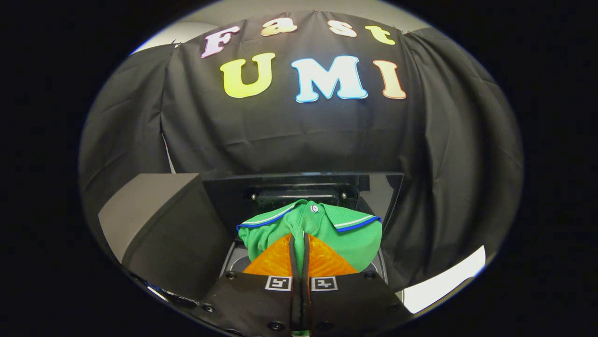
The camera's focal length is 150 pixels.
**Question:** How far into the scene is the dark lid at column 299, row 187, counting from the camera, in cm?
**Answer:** Estimated at 23.2 cm.

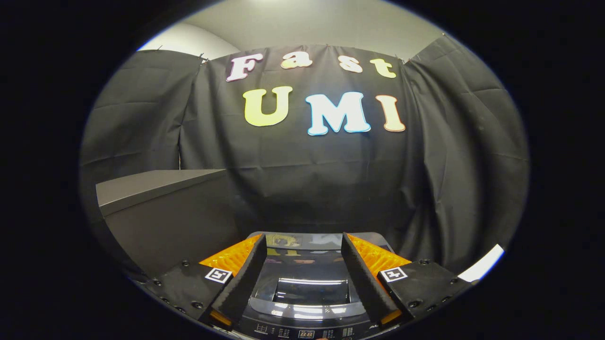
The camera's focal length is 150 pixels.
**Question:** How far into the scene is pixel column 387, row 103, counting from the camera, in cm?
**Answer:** Estimated at 78.3 cm.

